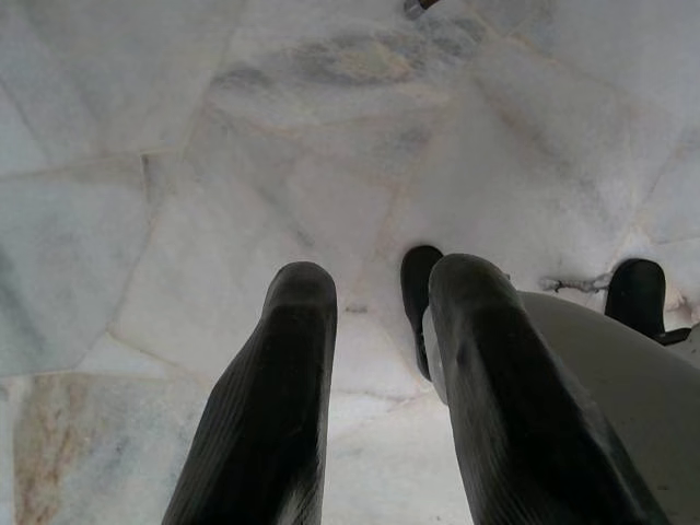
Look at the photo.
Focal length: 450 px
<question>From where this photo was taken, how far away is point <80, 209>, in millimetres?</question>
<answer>Around 652 mm.</answer>
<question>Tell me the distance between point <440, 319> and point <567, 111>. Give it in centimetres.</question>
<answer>Approximately 62.7 cm.</answer>
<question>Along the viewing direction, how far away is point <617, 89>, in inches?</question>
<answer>Looks like 23.9 in.</answer>
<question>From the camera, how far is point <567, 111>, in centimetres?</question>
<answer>I'd estimate 61.3 cm.</answer>
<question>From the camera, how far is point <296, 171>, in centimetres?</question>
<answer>The camera is 63.8 cm from point <296, 171>.</answer>
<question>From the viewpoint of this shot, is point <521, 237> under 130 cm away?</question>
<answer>yes</answer>
